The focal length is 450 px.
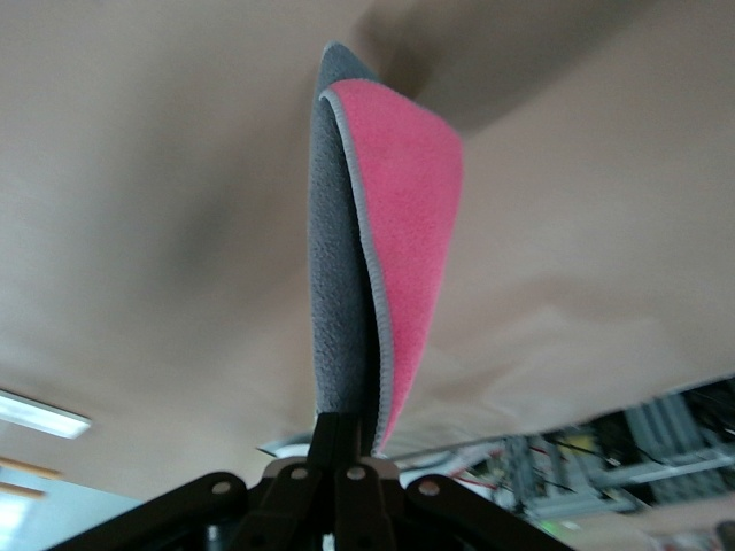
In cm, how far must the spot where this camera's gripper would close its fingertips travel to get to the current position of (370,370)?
2.7

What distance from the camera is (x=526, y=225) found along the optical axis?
462 mm

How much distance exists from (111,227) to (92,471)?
866 mm

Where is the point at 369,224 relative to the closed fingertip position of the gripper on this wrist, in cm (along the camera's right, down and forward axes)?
(1.0, -8.0, 0.7)

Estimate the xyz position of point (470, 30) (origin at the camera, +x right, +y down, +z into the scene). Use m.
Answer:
(0.074, -0.184, 0.328)

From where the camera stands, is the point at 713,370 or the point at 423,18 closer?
the point at 423,18

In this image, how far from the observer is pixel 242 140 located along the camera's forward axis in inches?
15.73

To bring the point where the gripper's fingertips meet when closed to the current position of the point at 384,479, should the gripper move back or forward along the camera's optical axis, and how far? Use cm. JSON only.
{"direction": "back", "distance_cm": 4.4}

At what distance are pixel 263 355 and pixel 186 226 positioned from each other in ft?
0.82

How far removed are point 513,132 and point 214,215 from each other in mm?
305

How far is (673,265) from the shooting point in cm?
49.6

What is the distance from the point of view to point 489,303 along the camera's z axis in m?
0.55

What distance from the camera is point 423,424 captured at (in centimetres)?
80.5

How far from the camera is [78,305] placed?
58.3cm

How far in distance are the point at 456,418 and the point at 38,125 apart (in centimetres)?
71.1

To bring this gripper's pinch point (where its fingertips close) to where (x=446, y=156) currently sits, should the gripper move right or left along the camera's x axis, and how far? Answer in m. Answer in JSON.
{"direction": "right", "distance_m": 0.045}

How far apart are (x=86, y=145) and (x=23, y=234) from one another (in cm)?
16.9

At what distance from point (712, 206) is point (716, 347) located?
0.28 m

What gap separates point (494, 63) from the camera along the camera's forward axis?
34.4 cm

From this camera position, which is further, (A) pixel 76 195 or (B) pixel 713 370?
(B) pixel 713 370

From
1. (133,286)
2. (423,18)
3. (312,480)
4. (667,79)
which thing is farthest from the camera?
(133,286)

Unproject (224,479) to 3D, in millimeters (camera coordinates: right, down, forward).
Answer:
(-37, 51, 111)

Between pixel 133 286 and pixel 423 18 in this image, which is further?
pixel 133 286

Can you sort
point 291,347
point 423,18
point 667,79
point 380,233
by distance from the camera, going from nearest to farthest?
point 380,233 < point 423,18 < point 667,79 < point 291,347

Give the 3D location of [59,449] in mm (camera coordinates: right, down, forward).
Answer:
(-682, 377, 964)

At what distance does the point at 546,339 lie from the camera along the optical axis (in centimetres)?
60.3

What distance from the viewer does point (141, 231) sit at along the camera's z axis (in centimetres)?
48.3
